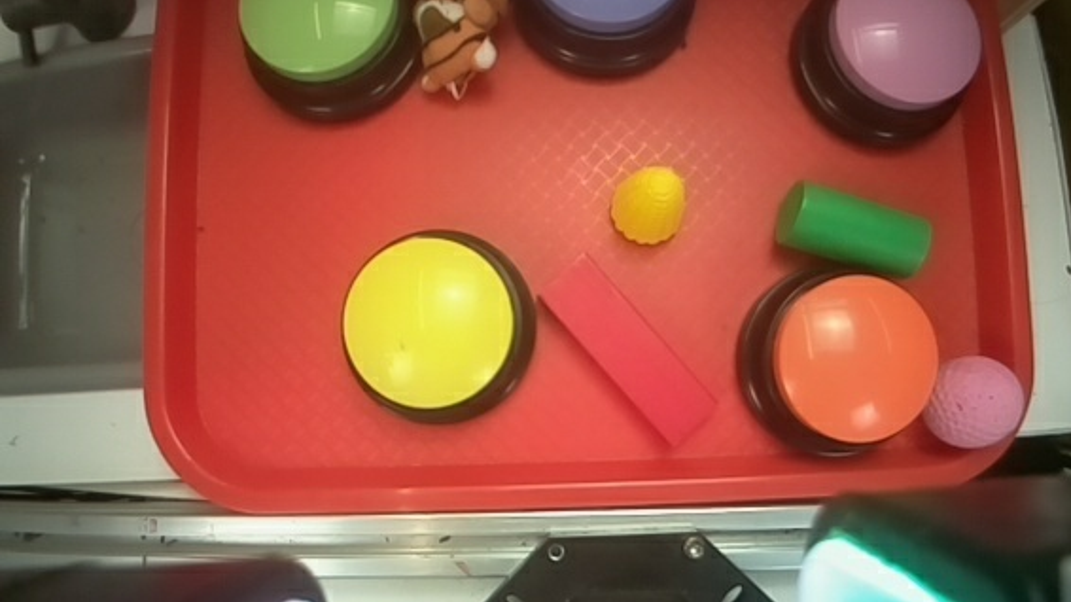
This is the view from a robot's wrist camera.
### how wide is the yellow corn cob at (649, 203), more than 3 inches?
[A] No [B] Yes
A

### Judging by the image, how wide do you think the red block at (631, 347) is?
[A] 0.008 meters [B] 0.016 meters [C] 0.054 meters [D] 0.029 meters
D

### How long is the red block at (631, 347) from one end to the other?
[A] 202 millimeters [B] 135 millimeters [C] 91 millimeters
C

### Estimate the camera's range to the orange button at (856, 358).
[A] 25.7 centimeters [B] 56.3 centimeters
A

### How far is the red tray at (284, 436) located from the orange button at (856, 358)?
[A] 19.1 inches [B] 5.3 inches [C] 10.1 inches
C

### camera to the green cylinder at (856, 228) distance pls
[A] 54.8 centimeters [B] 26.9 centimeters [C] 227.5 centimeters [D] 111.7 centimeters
B

